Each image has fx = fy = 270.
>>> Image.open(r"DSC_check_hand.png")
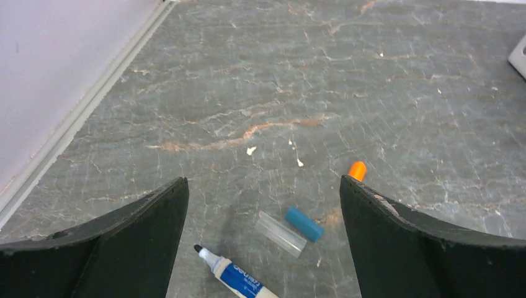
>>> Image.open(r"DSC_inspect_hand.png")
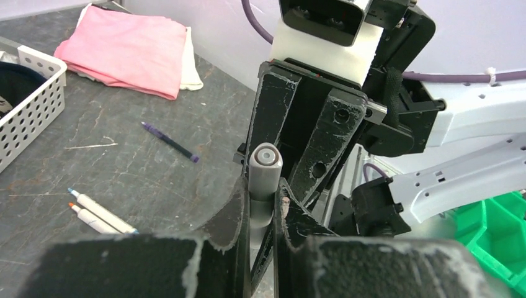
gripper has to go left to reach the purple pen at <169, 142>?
yes
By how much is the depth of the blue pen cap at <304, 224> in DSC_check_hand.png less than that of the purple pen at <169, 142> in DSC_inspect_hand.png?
26.5 centimetres
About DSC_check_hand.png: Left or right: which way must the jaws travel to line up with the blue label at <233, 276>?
left
